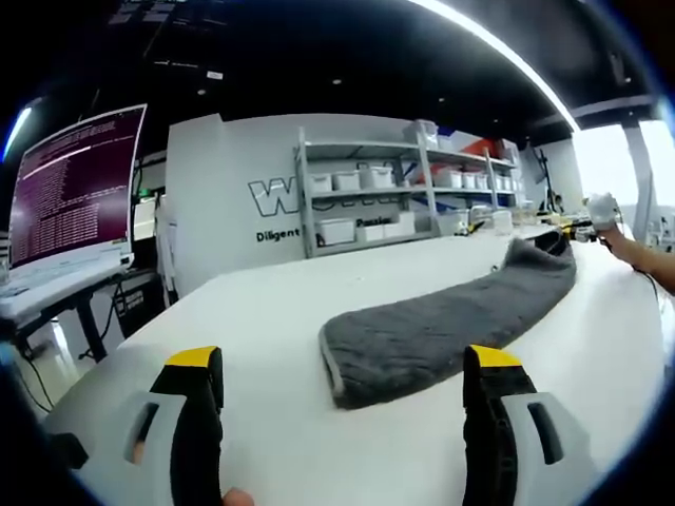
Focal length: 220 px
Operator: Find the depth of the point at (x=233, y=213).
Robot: The scene depth at the point at (x=233, y=213) is 2.43 metres.
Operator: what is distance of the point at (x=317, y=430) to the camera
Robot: From the viewpoint of this photo, the point at (x=317, y=430) is 0.11 metres away.
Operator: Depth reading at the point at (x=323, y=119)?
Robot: Measured from the camera, the point at (x=323, y=119) is 2.73 metres away.
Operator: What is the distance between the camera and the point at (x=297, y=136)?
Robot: Relative to the camera, the point at (x=297, y=136) sits at a depth of 2.64 metres.
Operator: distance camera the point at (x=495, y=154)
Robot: The range from the camera to the point at (x=495, y=154) is 3.80 metres.
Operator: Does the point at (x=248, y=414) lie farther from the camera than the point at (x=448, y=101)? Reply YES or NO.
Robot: NO
